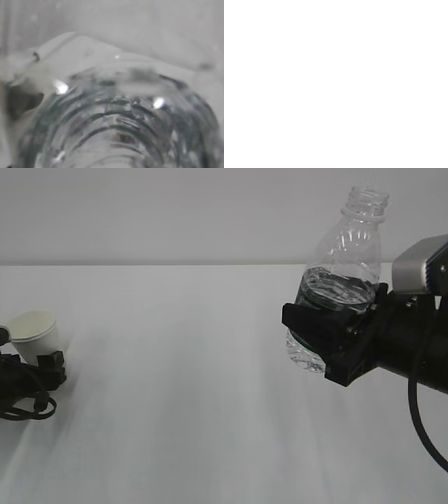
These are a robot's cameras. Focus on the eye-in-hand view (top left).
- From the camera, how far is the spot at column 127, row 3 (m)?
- 0.498 m
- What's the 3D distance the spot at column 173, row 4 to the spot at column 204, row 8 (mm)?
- 60 mm
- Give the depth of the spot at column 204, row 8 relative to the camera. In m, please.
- 0.499 m
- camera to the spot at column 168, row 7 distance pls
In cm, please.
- 50.0 cm
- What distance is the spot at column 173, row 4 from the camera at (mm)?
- 498 mm
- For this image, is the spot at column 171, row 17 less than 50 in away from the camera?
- yes
